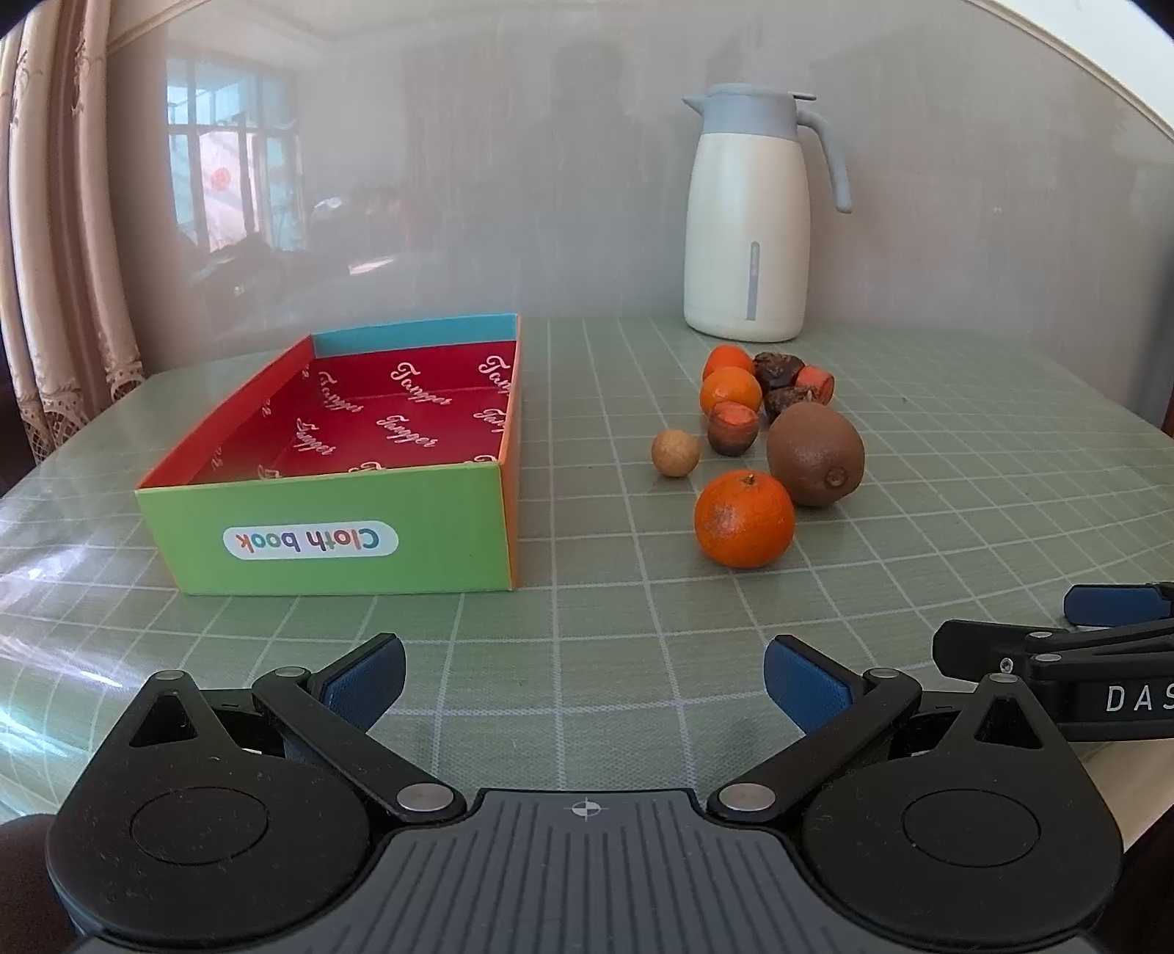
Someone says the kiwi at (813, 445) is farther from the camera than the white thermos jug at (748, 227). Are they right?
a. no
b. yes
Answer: a
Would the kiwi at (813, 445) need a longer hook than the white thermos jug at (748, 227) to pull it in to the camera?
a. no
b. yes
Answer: a
